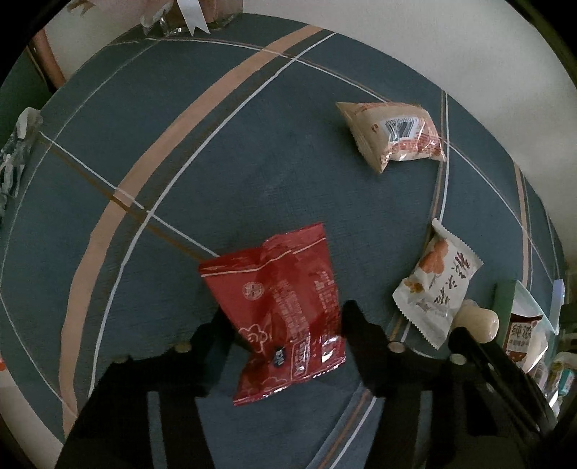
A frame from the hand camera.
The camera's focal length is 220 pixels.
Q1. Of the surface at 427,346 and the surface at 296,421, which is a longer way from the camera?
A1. surface at 427,346

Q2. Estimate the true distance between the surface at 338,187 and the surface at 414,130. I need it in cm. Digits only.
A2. 8.3

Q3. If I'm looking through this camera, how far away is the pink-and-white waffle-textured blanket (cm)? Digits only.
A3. Not in the image

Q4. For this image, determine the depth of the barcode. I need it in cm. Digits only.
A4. 13.0

